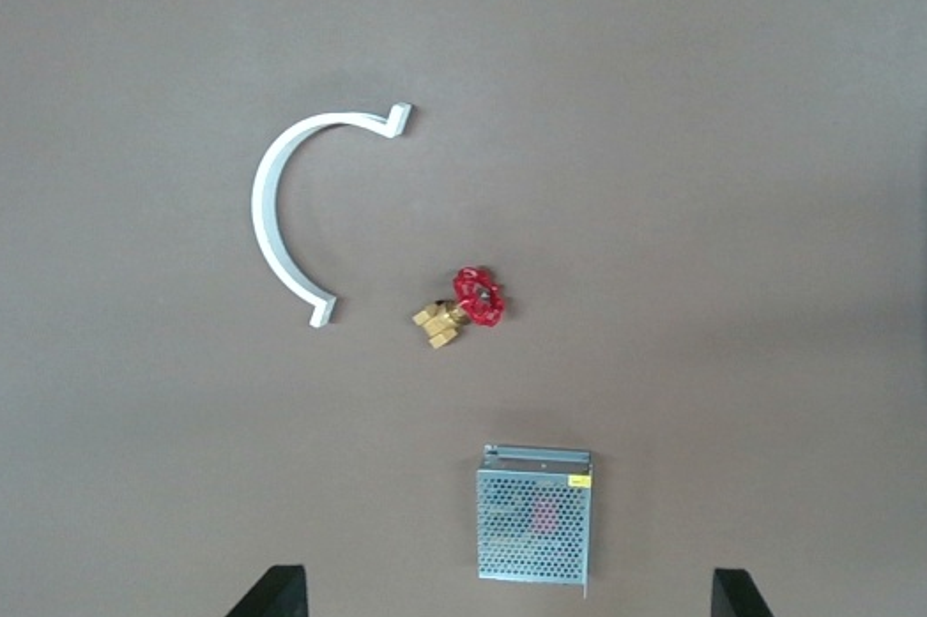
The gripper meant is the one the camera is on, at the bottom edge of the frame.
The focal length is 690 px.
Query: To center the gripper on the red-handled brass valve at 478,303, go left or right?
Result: left
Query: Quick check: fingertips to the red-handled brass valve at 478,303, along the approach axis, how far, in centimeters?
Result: 38.5 centimeters
